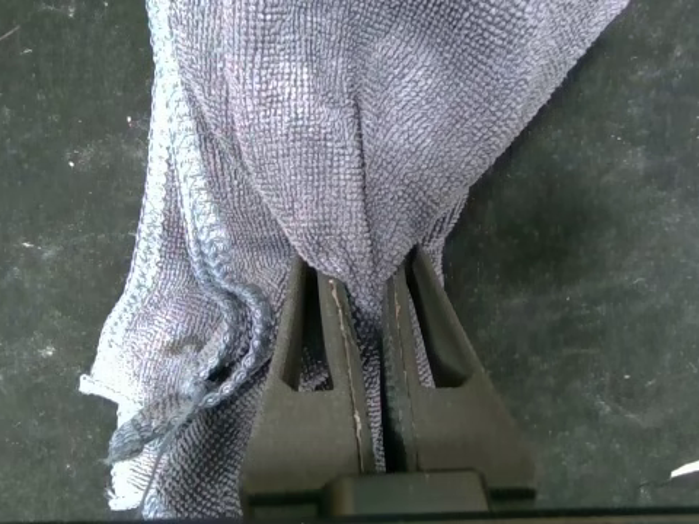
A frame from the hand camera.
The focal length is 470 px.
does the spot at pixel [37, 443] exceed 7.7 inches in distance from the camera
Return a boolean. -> false
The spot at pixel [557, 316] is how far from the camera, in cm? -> 13.8 centimeters
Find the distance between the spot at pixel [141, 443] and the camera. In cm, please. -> 12.0 centimeters
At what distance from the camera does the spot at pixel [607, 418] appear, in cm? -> 15.0 centimeters
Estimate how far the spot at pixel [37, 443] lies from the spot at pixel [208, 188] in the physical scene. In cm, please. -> 9.7 centimeters
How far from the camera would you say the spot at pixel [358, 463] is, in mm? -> 71 millimeters
